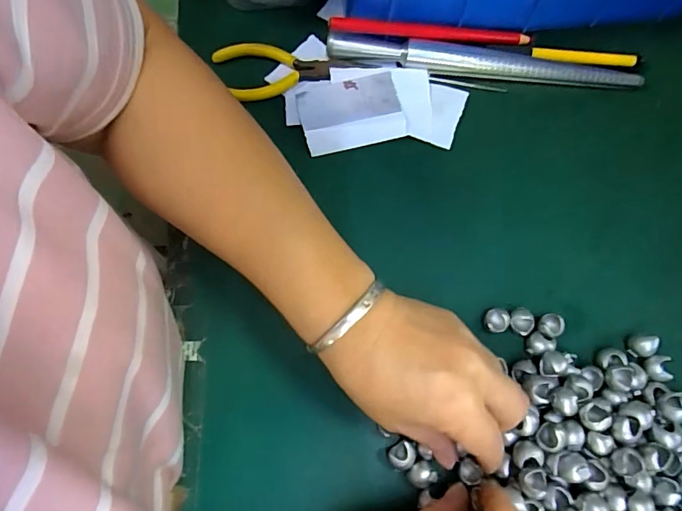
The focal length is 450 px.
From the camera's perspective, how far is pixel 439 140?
34.0cm

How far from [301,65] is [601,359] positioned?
0.979ft

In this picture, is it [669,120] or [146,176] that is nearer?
[146,176]

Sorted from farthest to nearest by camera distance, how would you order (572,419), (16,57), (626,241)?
(626,241)
(572,419)
(16,57)

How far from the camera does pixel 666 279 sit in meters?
0.319

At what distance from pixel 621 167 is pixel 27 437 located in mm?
389

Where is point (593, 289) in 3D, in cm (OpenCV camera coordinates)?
(17.6, 2.3, 31.6)

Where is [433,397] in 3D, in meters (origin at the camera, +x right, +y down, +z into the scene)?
(0.045, 0.069, 0.221)

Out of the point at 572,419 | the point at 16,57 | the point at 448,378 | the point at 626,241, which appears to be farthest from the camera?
the point at 626,241

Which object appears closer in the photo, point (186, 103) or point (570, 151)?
point (186, 103)

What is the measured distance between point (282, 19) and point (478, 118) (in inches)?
7.18

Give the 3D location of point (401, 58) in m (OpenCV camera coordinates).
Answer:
(0.047, -0.152, 0.348)

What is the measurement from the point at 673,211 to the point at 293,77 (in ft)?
0.987

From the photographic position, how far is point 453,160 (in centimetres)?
33.9

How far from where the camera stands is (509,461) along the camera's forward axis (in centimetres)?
27.7

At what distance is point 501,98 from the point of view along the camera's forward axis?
353 millimetres

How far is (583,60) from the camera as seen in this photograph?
35.6 centimetres

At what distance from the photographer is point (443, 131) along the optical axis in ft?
1.119

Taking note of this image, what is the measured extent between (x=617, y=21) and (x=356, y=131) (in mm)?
232

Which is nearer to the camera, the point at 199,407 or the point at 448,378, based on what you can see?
the point at 448,378

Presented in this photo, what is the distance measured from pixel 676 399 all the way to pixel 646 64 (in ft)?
0.832

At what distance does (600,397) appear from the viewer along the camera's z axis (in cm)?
29.0

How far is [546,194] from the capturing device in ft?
1.097
